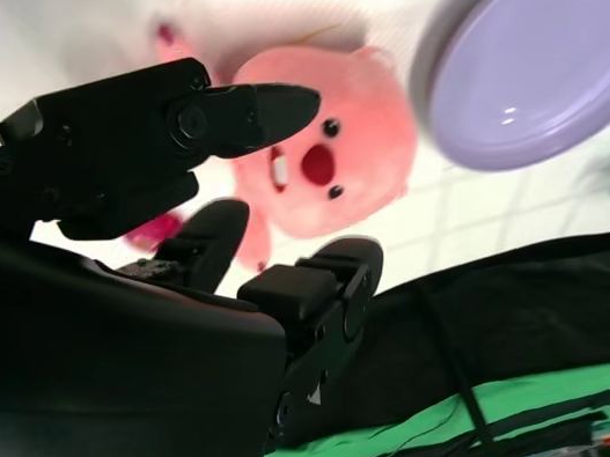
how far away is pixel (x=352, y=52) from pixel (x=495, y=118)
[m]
Just about 0.153 m.

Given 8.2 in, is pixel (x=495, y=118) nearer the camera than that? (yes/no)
no

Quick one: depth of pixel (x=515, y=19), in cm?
29.8 cm from the camera.

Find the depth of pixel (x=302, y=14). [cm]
The depth is 27.3 cm.

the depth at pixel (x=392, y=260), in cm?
Somewhere near 52.2 cm.

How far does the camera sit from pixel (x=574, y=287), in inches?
The depth is 31.3 in.

